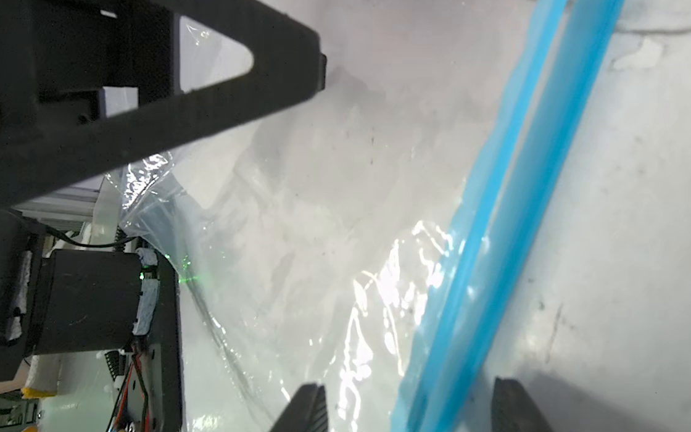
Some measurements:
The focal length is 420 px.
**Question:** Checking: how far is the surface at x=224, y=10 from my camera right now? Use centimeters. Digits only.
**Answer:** 8.9

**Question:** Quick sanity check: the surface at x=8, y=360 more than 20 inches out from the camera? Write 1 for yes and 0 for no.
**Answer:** 0

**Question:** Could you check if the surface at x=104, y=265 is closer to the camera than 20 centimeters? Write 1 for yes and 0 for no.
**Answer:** 0

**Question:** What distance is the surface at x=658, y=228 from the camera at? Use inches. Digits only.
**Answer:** 3.0

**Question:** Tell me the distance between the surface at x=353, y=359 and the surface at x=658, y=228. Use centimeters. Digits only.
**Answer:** 10.3

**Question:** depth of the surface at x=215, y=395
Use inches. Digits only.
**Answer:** 9.4

